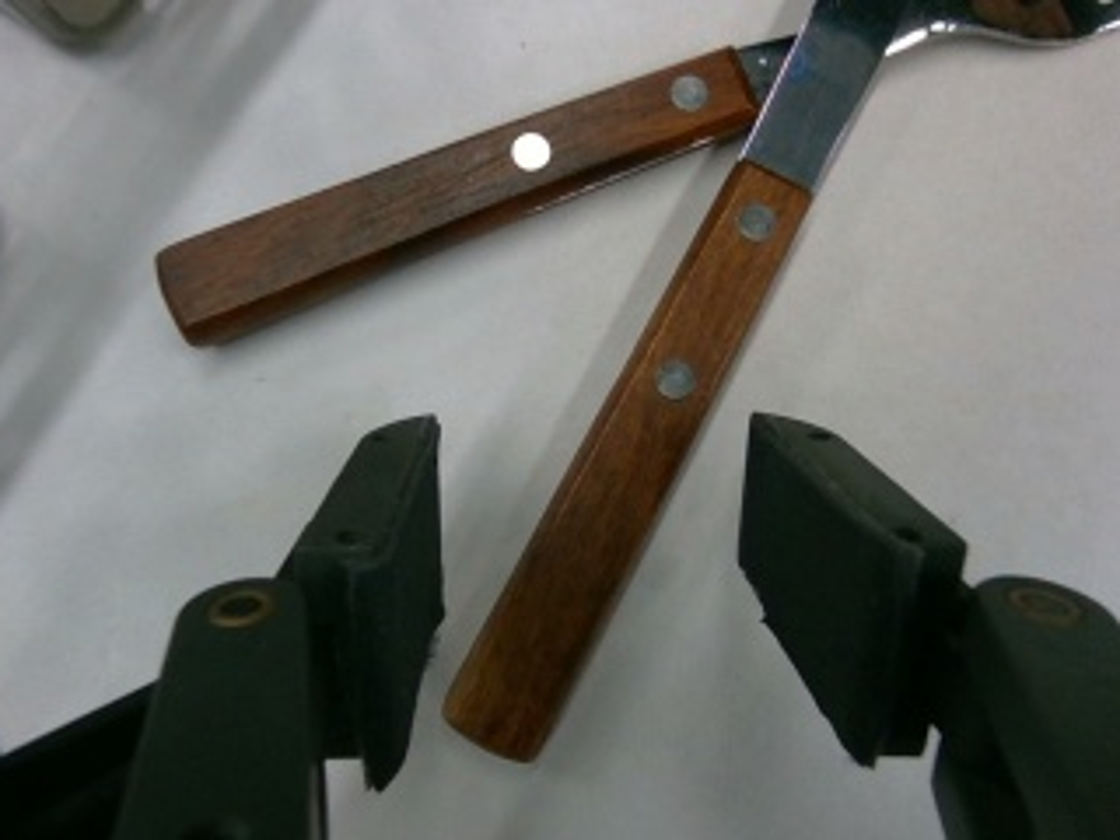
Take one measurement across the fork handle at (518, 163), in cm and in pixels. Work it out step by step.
Actual size ≈ 10.4 cm
Opposite edges: (170, 303), (778, 60)
Size in the image = sqrt((778 - 170)^2 + (303 - 60)^2) = 655 px
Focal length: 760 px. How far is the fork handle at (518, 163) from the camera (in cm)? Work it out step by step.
Distance = focal length * actual size / size in the image = 760 * 10.4 / 655 = 12.1 cm
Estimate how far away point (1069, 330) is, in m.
0.127
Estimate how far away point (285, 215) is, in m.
0.118
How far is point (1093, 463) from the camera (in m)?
0.125
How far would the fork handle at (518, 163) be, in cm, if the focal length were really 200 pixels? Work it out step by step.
Distance = focal length * actual size / size in the image = 200 * 10.4 / 655 = 3.2 cm
